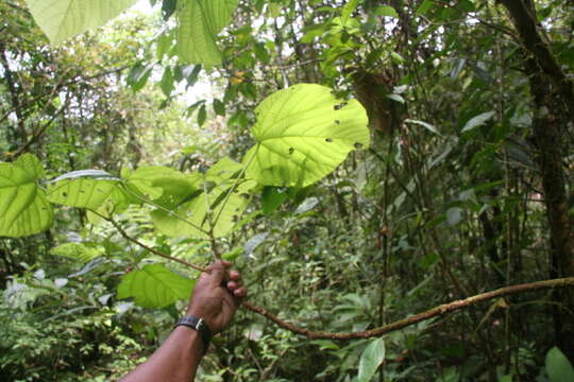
What is the distance between the camera and the spot at column 159, row 297?
Answer: Roughly 90.6cm.
What is the distance between the camera and the large green leaf at column 304, row 135?
Answer: Roughly 79.6cm.
What is the distance between the camera and the wristwatch?
Answer: Roughly 85.7cm.
What is the distance between the camera and the spot at column 298, row 102?
Answer: Roughly 77.1cm.
